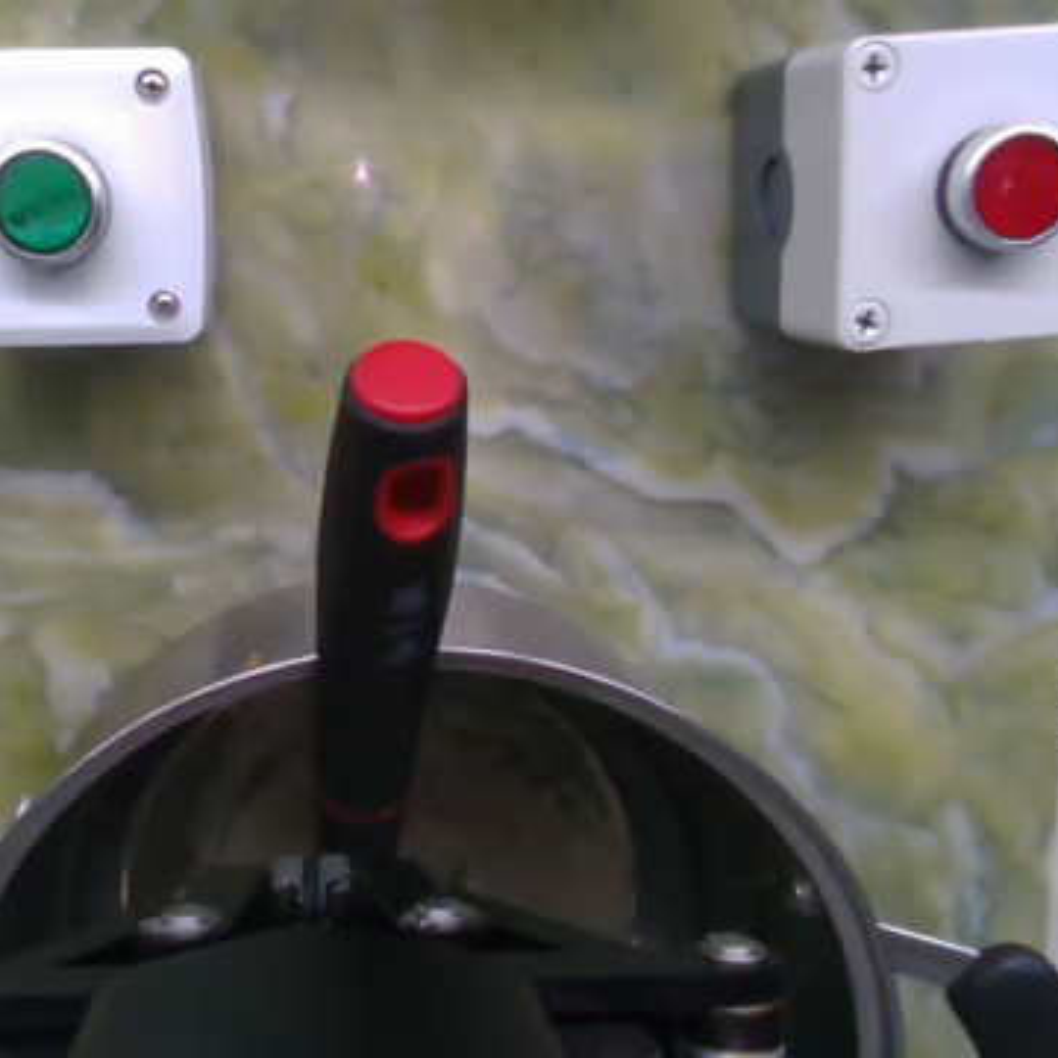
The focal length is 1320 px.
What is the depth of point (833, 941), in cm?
32.5
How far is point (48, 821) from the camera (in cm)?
30.8
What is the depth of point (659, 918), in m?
0.415
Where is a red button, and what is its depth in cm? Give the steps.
Pixel: (1021, 174)
Edge pixels: (1024, 133), (1024, 239)
Apparent span = 239 − 133 = 106 px
Physical span ≈ 2.4 cm
Depth = focal length × physical span / apparent span = 1320 × 2.4 / 106 = 29.9 cm
